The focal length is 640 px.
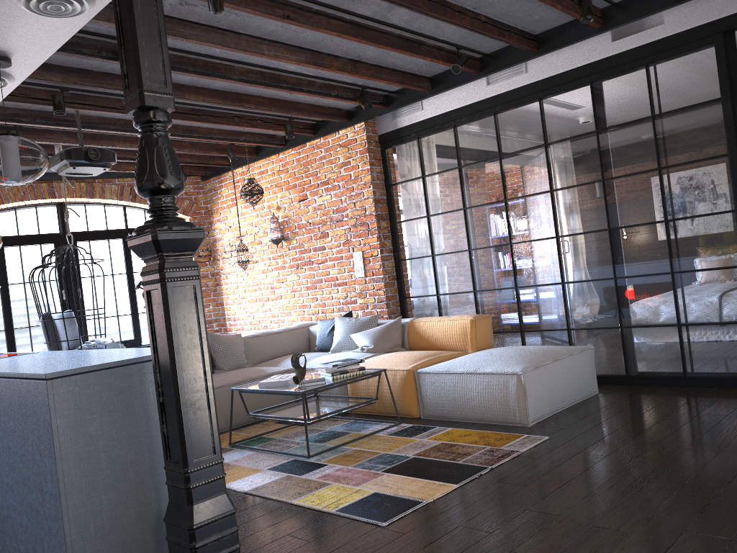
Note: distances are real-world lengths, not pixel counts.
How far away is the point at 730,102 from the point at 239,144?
15.8 feet

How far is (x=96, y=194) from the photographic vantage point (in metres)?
7.63

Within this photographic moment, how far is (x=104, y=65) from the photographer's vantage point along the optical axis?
4420mm

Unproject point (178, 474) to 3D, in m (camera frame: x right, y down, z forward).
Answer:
(-0.63, 0.65, 2.13)

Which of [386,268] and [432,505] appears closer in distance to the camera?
[432,505]

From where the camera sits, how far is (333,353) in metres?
5.83

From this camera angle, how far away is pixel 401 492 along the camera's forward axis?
3.00 meters

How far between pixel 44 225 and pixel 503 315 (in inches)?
1667

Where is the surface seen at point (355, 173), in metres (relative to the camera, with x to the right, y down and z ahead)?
(-0.13, -1.07, 6.37)

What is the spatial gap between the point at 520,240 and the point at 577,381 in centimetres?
142

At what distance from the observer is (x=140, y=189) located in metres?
2.14

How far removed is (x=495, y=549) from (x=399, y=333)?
330cm

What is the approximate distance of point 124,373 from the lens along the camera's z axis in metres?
2.31

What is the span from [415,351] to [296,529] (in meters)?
2.60

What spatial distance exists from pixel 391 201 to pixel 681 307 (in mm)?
2850

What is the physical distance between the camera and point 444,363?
4555 mm

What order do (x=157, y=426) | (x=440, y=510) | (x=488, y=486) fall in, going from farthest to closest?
(x=488, y=486), (x=440, y=510), (x=157, y=426)

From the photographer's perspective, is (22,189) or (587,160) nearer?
(587,160)

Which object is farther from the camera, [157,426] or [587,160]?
[587,160]

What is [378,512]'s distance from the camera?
2791 millimetres

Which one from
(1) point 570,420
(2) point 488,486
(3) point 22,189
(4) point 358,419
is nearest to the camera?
(2) point 488,486

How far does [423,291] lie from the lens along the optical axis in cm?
615

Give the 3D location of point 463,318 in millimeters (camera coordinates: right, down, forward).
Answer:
(774, 311, 5223)
